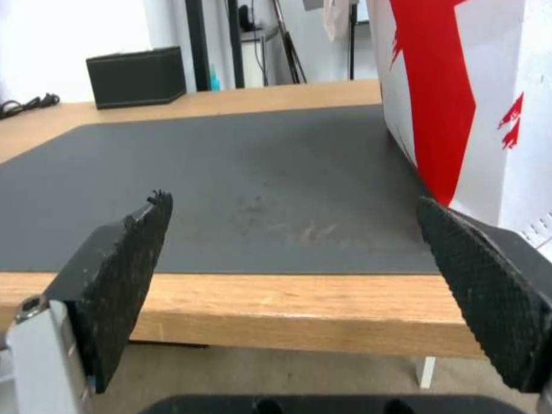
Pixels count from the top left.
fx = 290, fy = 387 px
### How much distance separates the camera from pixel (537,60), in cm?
About 16.6 centimeters from the camera.

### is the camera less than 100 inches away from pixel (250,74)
yes

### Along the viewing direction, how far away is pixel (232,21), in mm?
1402 millimeters from the camera.

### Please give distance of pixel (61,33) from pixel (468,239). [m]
Approximately 1.075 meters.

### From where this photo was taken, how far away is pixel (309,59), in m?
2.916 meters.

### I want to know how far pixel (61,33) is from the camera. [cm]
83.2 centimeters or so.

